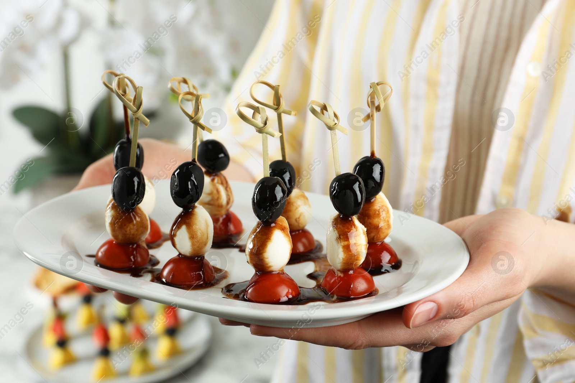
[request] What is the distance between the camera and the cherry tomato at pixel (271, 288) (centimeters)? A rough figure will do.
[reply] 37 cm
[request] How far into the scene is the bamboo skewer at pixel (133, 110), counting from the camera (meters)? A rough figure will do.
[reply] 0.40 m
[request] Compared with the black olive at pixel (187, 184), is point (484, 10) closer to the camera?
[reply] no
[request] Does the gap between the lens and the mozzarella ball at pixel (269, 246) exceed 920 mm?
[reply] no
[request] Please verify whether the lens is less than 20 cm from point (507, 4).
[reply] no
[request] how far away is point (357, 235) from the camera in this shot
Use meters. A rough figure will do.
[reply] 0.38 m
